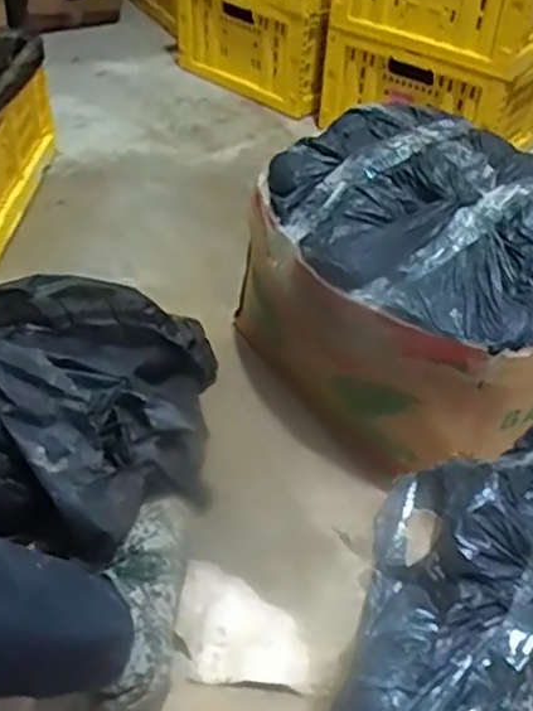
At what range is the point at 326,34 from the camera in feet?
5.04

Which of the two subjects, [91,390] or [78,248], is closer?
[91,390]

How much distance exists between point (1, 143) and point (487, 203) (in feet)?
2.53

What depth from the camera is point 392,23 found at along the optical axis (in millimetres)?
1467

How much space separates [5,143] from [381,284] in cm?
74.4

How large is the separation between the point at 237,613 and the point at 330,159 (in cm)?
52.5

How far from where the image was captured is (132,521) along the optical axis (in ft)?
2.63

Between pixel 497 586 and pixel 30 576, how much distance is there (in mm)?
345

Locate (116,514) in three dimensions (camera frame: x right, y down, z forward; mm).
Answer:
(-153, 164, 790)

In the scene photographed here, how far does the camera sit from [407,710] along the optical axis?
0.40 metres

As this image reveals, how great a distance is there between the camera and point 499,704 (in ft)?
1.33

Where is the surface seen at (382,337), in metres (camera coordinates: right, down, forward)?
(0.120, -0.019, 0.792)

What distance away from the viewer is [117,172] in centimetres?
140.0

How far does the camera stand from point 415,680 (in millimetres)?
416

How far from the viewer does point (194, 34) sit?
1.72 m

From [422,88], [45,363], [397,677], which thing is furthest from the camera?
[422,88]

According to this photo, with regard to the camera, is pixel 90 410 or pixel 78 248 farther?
pixel 78 248

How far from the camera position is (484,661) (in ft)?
1.36

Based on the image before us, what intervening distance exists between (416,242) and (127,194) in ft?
2.39

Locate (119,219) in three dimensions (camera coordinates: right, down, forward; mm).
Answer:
(-264, -243, 1385)

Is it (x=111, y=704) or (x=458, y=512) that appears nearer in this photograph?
(x=458, y=512)

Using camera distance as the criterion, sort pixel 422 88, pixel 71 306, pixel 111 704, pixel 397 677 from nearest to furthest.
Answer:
pixel 397 677
pixel 111 704
pixel 71 306
pixel 422 88

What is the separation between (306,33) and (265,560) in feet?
3.79
